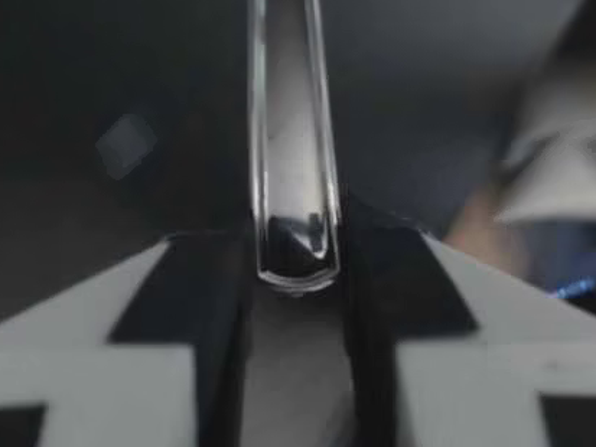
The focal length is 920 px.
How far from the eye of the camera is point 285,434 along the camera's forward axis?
43.7cm

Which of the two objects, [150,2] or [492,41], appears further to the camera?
[492,41]

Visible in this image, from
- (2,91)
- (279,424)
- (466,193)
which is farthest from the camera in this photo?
(466,193)

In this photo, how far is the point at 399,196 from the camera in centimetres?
49.3

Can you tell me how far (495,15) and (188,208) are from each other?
295 mm

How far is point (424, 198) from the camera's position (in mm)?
517

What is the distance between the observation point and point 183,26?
351 mm

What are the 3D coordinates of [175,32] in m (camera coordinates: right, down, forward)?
(-0.047, -0.073, 0.348)

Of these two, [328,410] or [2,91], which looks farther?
[328,410]

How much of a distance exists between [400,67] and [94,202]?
8.50 inches

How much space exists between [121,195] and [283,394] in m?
0.143

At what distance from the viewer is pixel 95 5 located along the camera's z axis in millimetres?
317

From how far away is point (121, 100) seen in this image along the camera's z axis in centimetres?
33.1

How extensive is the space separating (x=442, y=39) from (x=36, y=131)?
0.282 meters

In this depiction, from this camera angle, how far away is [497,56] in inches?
22.77

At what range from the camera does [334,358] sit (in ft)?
1.513

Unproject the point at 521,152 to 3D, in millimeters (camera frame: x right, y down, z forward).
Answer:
(151, -48, 620)
